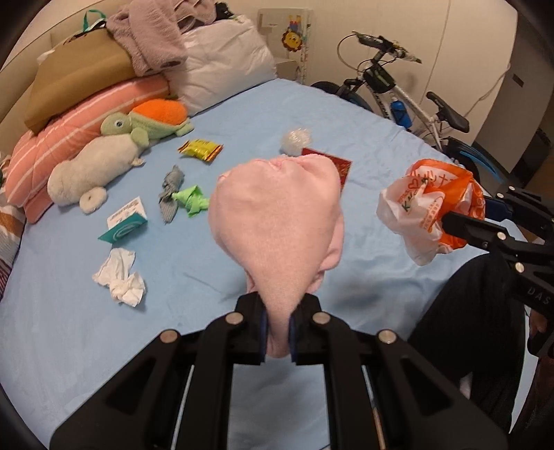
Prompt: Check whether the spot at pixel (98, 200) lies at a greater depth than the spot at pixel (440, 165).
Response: Yes.

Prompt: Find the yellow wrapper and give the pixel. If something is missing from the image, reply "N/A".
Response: (200, 150)

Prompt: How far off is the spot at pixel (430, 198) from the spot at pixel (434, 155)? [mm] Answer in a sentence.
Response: The actual distance between the spot at pixel (434, 155) and the spot at pixel (430, 198) is close to 631 mm.

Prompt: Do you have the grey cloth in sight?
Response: Yes.

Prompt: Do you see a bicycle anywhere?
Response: Yes.

